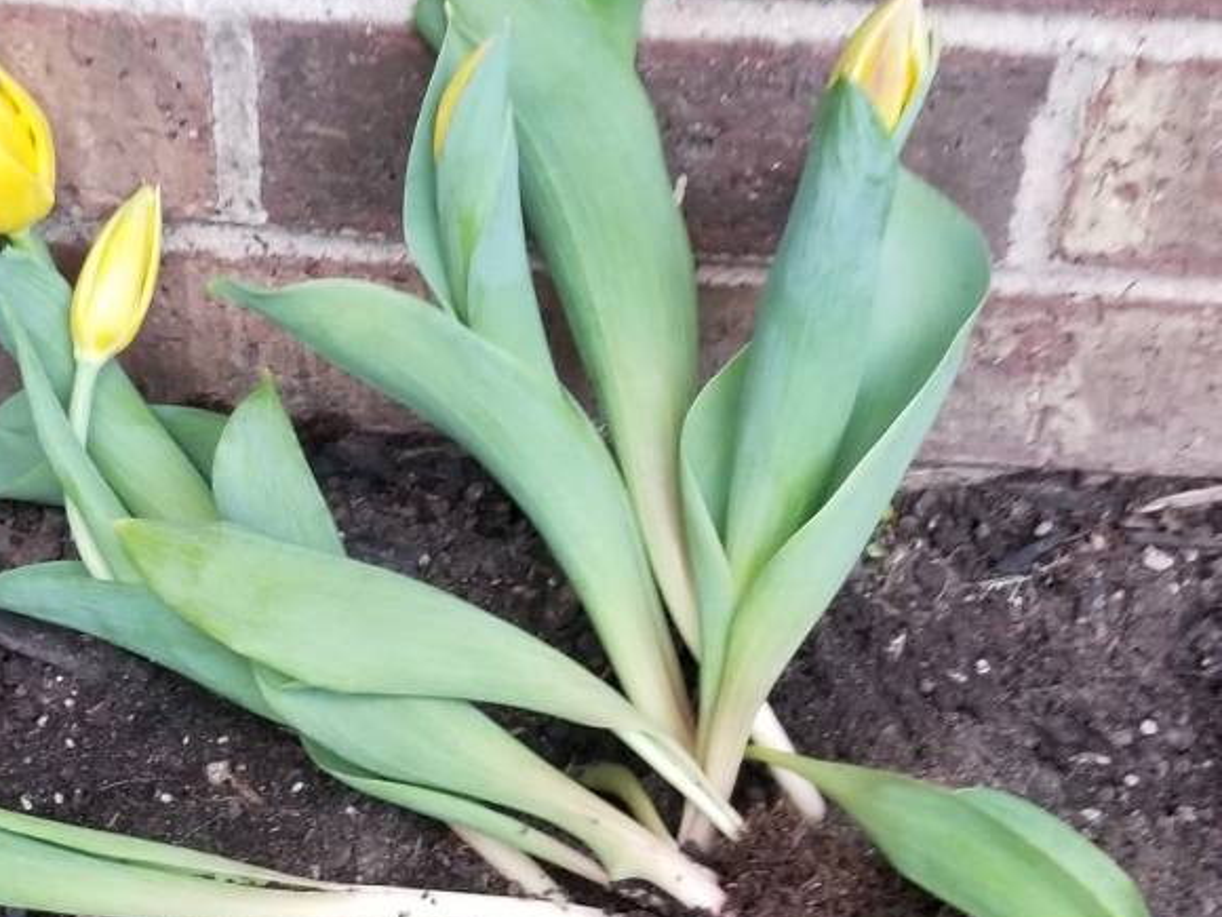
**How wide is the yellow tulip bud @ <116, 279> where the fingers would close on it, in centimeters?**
1.7 centimetres.

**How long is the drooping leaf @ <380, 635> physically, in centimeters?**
14.5 centimetres.

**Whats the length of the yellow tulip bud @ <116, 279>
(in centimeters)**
4.3 centimetres.

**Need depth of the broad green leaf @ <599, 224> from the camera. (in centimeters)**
58.8 centimetres.

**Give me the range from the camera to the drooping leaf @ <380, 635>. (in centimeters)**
54.3 centimetres.

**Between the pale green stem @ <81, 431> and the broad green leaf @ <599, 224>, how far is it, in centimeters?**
13.0 centimetres.

